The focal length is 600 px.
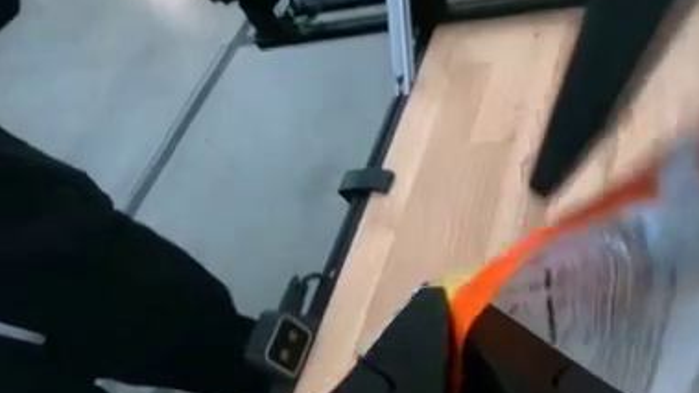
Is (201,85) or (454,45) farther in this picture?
(201,85)

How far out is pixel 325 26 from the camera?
2.673ft

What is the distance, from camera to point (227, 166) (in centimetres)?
226.6

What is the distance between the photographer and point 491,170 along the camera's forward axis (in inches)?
21.84

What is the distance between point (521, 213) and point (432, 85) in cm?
21.3

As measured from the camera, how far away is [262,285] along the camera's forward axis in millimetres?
1810

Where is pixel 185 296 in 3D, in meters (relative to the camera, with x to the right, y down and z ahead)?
(-0.227, 0.139, 0.842)

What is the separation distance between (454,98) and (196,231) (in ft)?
5.37

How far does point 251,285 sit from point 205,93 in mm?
1132

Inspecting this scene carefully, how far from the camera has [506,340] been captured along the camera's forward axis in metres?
0.08

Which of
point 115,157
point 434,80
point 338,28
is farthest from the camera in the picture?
point 115,157

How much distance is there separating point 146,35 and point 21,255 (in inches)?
112.27

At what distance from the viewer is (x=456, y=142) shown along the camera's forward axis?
597 mm

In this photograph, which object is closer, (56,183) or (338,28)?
(56,183)

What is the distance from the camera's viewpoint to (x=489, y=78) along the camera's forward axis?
2.061ft

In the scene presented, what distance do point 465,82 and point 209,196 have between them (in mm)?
1692

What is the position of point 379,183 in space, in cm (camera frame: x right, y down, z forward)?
(3.1, -1.3, 60.7)

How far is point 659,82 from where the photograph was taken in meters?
0.52

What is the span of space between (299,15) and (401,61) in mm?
237

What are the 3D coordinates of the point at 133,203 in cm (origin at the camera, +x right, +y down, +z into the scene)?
(-84.5, 3.1, 239.7)

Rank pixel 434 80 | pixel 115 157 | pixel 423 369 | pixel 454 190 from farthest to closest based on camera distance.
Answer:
pixel 115 157
pixel 434 80
pixel 454 190
pixel 423 369

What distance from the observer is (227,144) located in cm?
235.9

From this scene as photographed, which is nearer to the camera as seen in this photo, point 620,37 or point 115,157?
point 620,37
